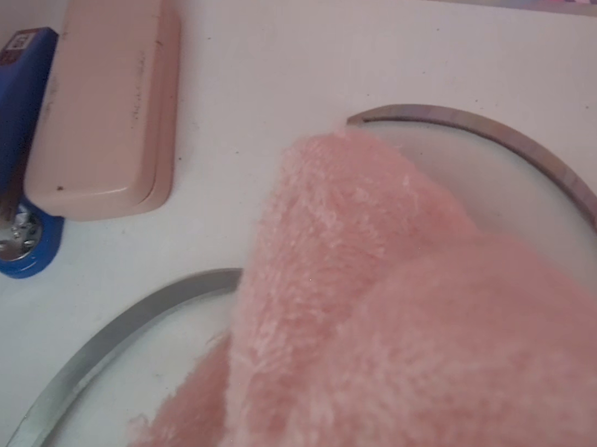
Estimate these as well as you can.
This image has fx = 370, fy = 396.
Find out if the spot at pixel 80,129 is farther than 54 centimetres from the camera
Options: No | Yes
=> No
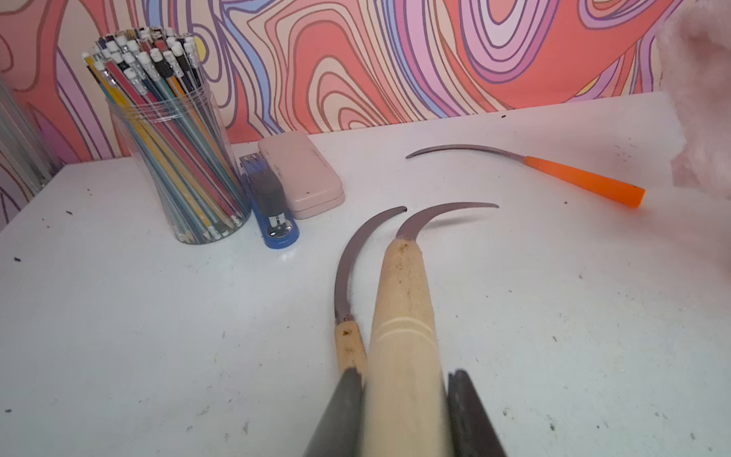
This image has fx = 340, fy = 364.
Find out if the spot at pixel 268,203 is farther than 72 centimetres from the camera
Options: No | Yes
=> No
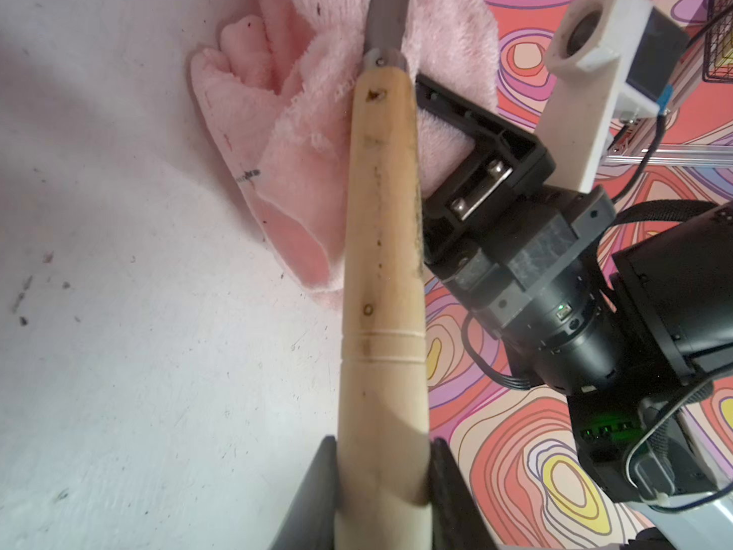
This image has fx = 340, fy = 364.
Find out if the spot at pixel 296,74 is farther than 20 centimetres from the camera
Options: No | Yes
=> No
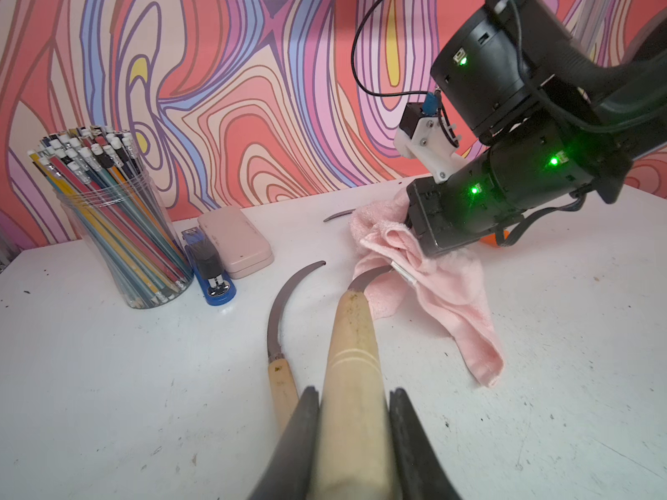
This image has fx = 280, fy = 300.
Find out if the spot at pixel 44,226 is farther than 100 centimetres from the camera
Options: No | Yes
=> No
